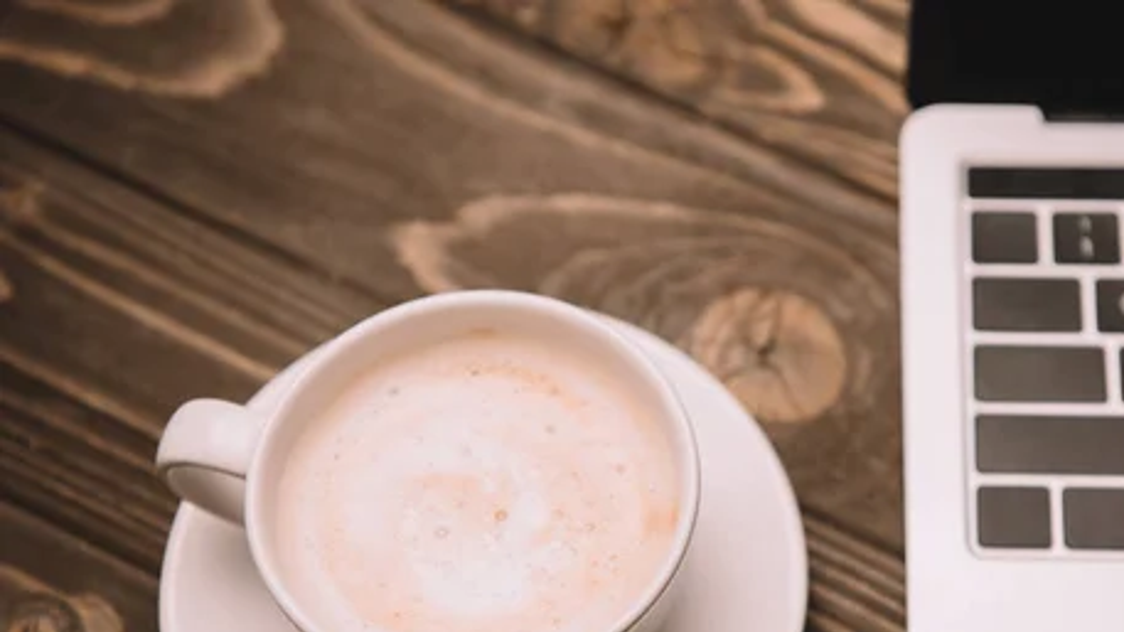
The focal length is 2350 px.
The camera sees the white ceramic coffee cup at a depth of 0.493 meters.
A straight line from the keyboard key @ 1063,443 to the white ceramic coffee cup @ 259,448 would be 0.183 meters long.
